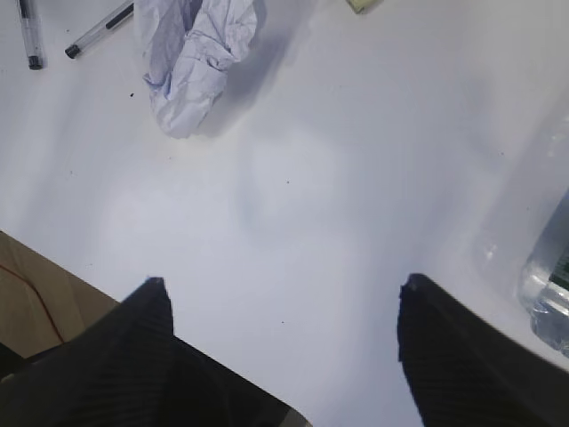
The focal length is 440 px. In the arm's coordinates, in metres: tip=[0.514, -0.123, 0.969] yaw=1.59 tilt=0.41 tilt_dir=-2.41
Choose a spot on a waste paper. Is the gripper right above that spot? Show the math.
Waste paper: at (198, 49)
Where the gripper would land: (348, 203)
Offset right in the picture ≈ -0.088 m
Offset up in the picture ≈ 0.096 m
Picture right, in the arm's axes = (cos(yaw), sin(yaw)) = (cos(1.59), sin(1.59)) = (-0.019, 1.000)
Picture up, in the arm's axes = (-sin(yaw), cos(yaw)) = (-1.000, -0.019)
Move = offset right · picture right + offset up · picture up = -0.088 · (-0.019, 1.000) + 0.096 · (-1.000, -0.019) = (-0.094, -0.090) m
New position = tip + move = (0.514, -0.123) + (-0.094, -0.090) = (0.420, -0.213) m
Length of the move = √((-0.094)² + (-0.090)²) = 0.130 m
Lined up (within 0.02 m)? 0.130 ≥ 0.02, so no
